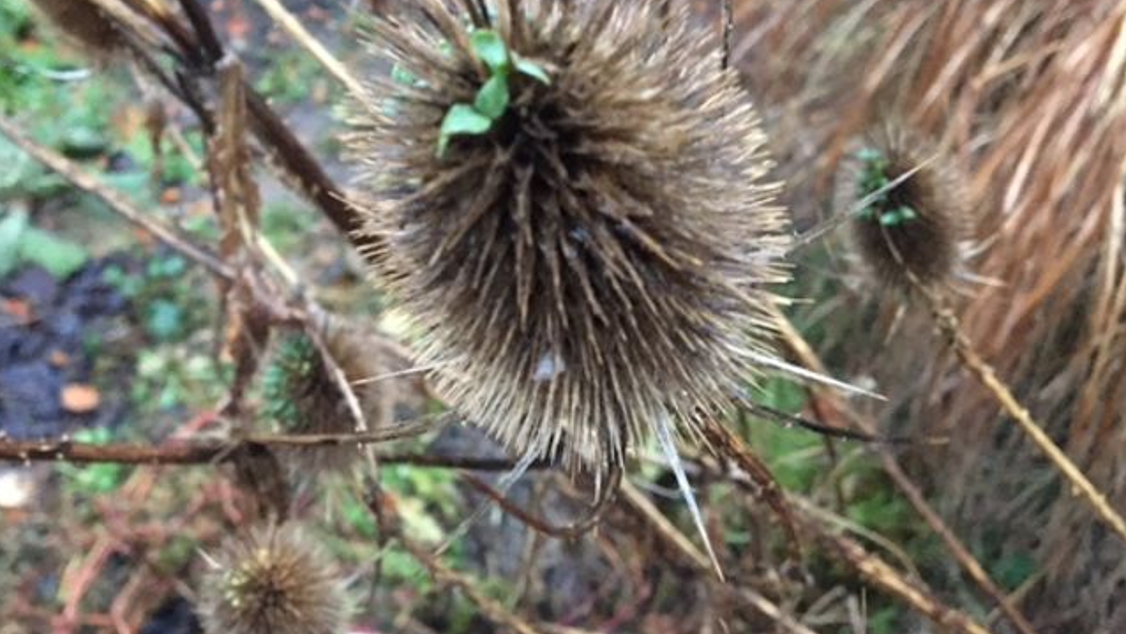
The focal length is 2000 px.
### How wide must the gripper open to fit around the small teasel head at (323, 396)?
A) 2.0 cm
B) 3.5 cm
B) 3.5 cm

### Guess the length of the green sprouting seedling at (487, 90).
1.9 cm

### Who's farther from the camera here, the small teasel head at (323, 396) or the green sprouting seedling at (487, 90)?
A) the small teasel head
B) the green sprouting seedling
A) the small teasel head

